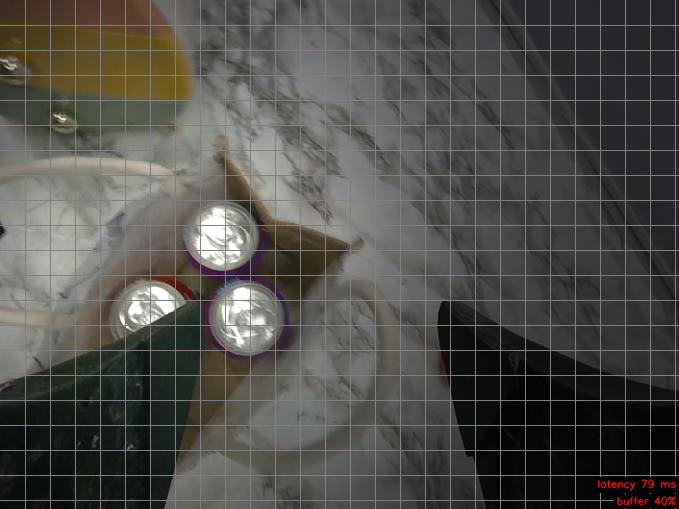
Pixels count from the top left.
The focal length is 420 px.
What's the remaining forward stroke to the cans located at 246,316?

about 85 millimeters

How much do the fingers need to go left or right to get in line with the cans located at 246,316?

left 63 millimeters

